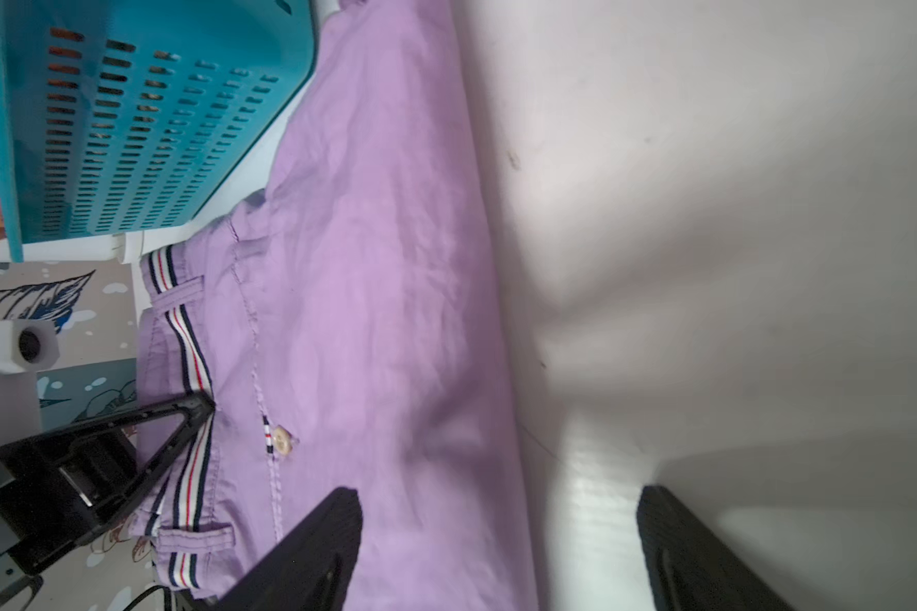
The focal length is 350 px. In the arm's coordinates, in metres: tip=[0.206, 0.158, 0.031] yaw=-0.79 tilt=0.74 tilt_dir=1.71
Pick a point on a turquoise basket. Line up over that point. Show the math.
Turquoise basket: pixel (146, 88)
Where the gripper would land: (542, 466)
Offset right in the image ≈ -0.165 m
Offset up in the image ≈ 0.138 m
Image right, in the arm's axes = (cos(yaw), sin(yaw)) = (cos(-0.79), sin(-0.79)) = (0.704, -0.710)
Image up, in the arm's axes = (-sin(yaw), cos(yaw)) = (0.710, 0.704)
Move = offset right × image right + offset up × image up = -0.165 × (0.704, -0.710) + 0.138 × (0.710, 0.704) = (-0.018, 0.214) m
New position = tip + move = (0.206, 0.158) + (-0.018, 0.214) = (0.188, 0.372) m
Distance to move = √((-0.018)² + 0.214²) = 0.215 m
Lined up before moving (within 0.02 m)? 0.215 ≥ 0.02, so no
